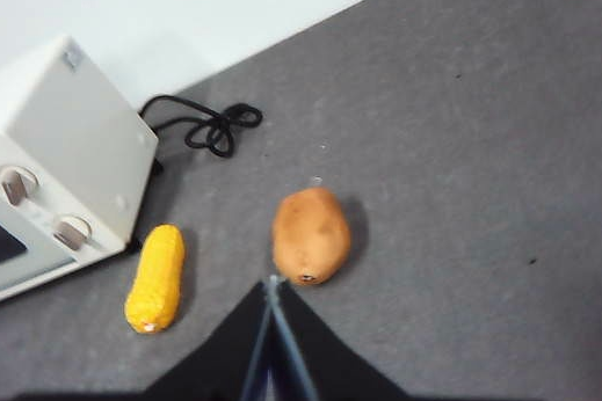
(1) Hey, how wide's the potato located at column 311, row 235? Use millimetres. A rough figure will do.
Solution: 64
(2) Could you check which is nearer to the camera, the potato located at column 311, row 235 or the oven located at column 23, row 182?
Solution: potato
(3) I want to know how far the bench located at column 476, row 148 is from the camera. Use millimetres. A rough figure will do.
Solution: 454
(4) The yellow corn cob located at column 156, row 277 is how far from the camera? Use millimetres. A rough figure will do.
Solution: 488
